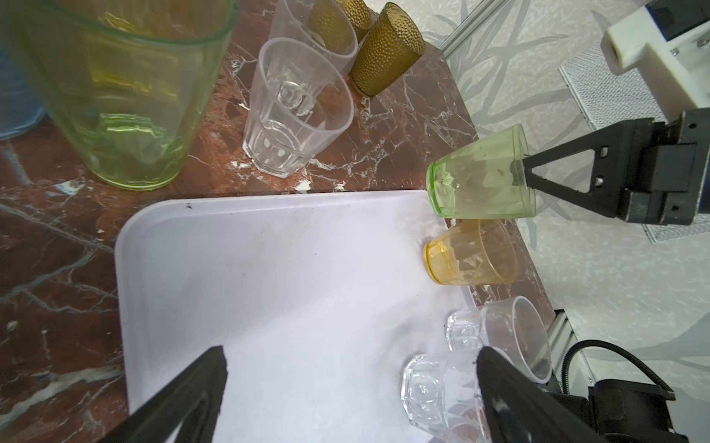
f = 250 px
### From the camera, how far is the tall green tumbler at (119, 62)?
About 8.8 cm.

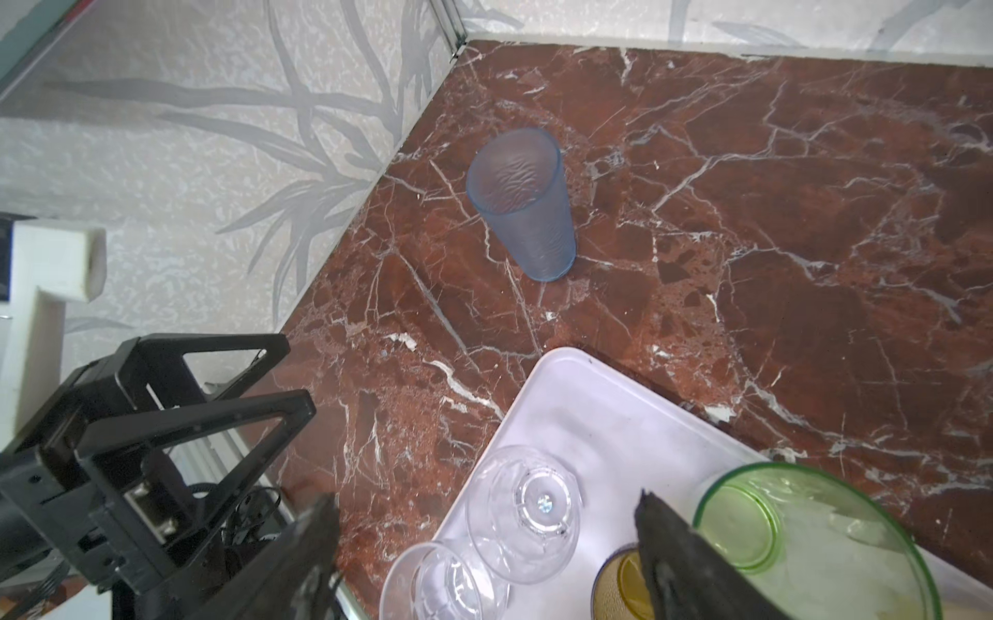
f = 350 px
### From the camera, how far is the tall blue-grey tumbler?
About 30.6 cm.

